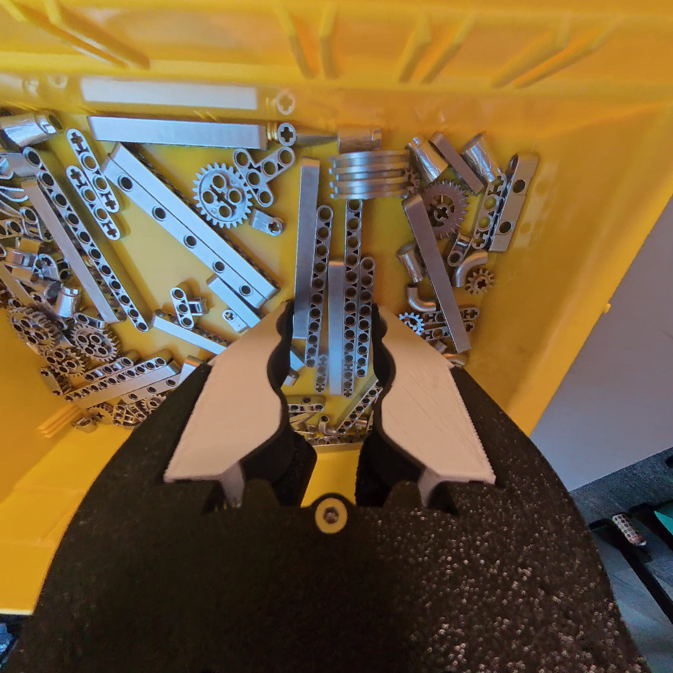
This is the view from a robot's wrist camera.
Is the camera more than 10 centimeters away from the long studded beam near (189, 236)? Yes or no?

yes

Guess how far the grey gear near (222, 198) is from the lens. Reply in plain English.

The z-distance from the camera to the grey gear near (222, 198) is 12.4 centimeters.

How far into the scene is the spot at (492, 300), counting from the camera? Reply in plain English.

In this image, the depth of the spot at (492, 300) is roughly 14.2 centimeters.

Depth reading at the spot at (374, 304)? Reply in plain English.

The spot at (374, 304) lies at roughly 14.3 centimeters from the camera.

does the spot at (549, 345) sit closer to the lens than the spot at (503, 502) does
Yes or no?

no

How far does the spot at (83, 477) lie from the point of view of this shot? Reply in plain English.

The distance from the camera to the spot at (83, 477) is 17.5 centimeters.

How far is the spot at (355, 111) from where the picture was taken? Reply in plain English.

From where the picture was taken, the spot at (355, 111) is about 9.5 centimeters away.

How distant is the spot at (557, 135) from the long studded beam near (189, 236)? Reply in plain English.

The real-world distance between the long studded beam near (189, 236) and the spot at (557, 135) is approximately 15.6 centimeters.

